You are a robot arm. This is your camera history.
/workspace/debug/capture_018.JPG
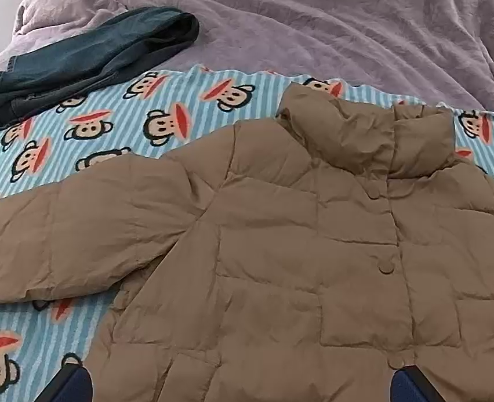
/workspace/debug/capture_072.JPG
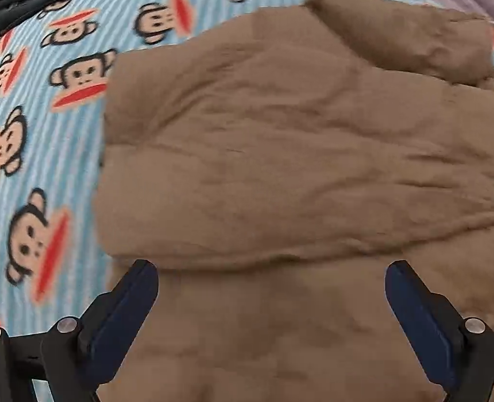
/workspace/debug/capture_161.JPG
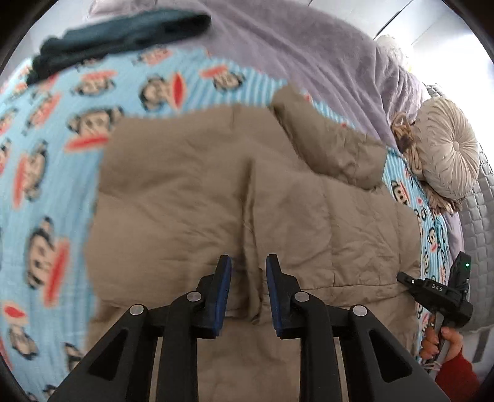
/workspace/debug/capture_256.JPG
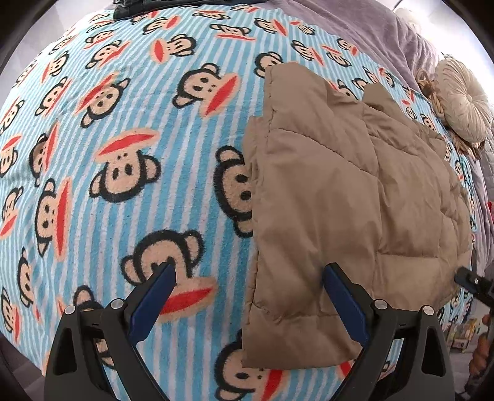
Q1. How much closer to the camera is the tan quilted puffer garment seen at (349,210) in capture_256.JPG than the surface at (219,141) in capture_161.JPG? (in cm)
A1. 4.5 cm

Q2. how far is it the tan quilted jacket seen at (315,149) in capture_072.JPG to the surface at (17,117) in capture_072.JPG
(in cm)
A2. 28.9 cm

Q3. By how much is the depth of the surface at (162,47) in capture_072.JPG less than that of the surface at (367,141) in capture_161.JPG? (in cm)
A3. 8.2 cm

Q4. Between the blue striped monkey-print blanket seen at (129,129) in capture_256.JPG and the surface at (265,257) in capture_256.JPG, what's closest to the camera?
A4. The surface at (265,257) in capture_256.JPG

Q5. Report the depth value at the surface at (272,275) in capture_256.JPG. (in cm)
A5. 10.0 cm

